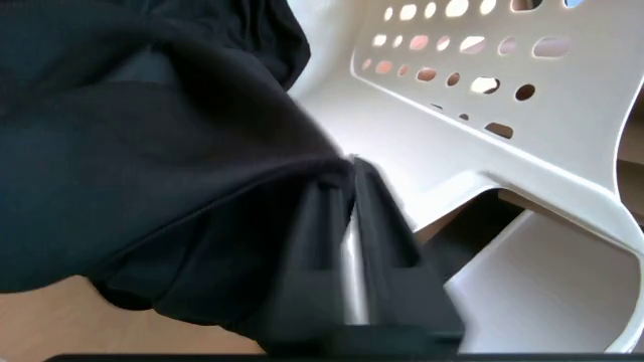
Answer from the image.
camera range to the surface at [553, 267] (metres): 0.522
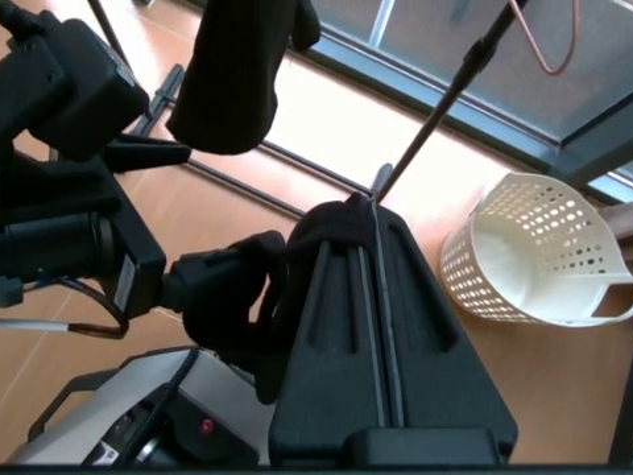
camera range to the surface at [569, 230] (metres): 1.212
